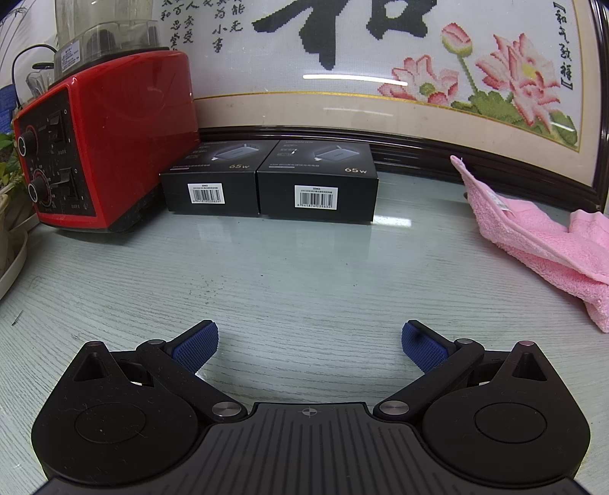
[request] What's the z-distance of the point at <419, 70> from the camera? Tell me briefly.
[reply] The point at <419, 70> lies at roughly 274 millimetres from the camera.
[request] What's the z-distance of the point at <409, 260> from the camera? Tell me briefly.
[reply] The point at <409, 260> lies at roughly 210 millimetres from the camera.
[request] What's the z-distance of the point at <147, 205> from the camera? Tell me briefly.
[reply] The point at <147, 205> lies at roughly 239 millimetres from the camera.
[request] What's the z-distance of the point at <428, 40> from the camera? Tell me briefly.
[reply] The point at <428, 40> lies at roughly 252 millimetres from the camera.
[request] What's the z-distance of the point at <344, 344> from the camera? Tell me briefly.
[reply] The point at <344, 344> lies at roughly 154 millimetres from the camera.
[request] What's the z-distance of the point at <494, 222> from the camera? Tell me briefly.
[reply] The point at <494, 222> lies at roughly 196 millimetres from the camera.
